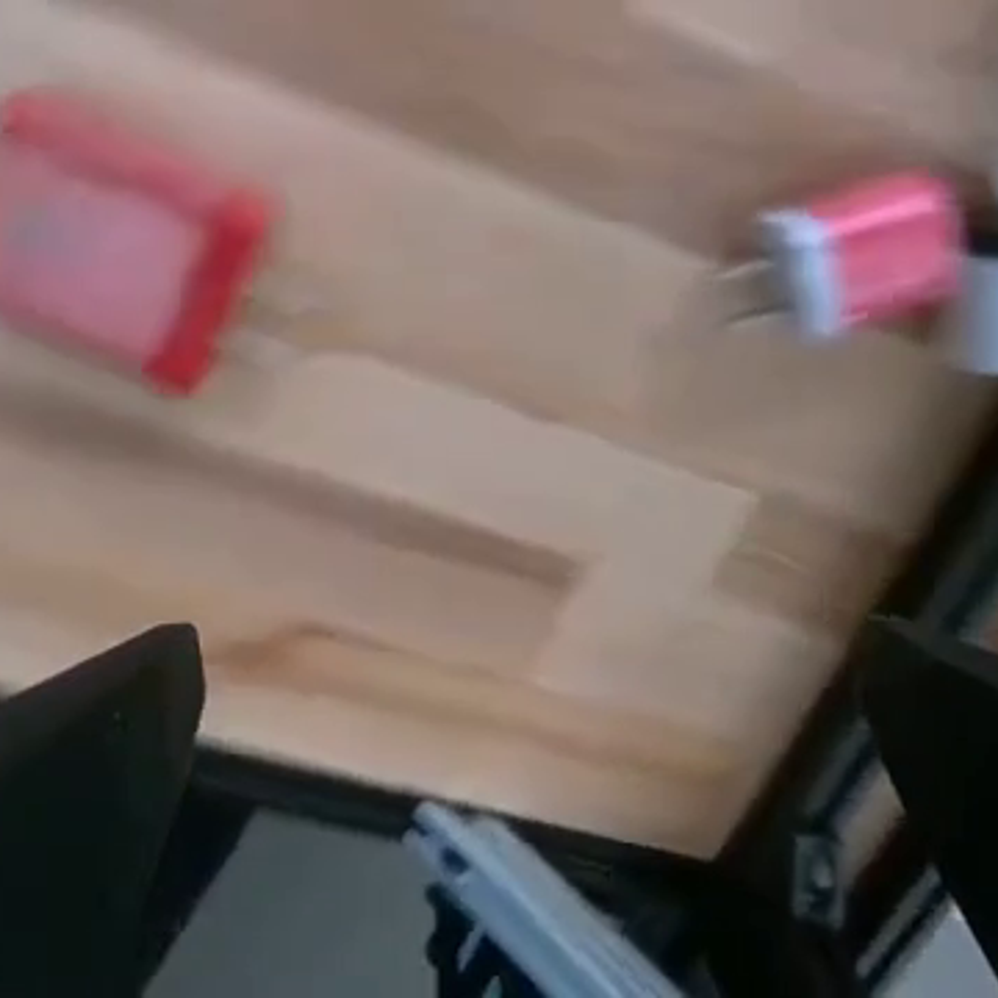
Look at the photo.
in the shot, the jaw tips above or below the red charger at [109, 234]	below
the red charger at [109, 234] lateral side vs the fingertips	left
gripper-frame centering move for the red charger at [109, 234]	left: 85 millimetres and up: 42 millimetres
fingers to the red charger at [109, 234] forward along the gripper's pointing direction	98 millimetres
